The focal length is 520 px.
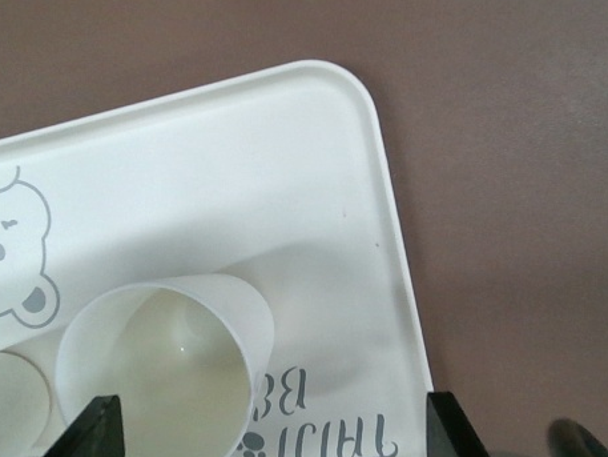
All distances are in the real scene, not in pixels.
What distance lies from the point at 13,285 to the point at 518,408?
0.276 meters

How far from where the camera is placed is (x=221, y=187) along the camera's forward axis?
265 mm

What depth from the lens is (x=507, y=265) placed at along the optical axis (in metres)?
0.246

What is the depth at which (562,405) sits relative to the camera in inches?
9.70

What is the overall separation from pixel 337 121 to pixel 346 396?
137 millimetres

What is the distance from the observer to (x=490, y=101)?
24.2 cm

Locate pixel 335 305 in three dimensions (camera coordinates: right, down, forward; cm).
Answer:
(1.6, 3.8, 25.9)

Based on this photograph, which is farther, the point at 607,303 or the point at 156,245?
the point at 156,245

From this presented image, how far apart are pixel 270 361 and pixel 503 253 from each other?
5.03 inches

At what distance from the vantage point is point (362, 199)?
0.829 feet

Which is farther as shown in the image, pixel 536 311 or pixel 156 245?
pixel 156 245

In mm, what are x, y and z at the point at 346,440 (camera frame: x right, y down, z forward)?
(22, 107, 262)

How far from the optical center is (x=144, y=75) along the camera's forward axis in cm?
27.1

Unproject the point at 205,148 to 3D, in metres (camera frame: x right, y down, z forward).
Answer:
(-0.051, -0.041, 0.265)

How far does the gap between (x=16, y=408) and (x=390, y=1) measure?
272 mm

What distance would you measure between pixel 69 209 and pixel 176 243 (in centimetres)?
6.4

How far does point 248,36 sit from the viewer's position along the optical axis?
0.853 ft

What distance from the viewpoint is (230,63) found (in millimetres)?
262

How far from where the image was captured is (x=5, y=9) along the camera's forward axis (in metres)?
0.282

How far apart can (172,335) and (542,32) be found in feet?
0.772
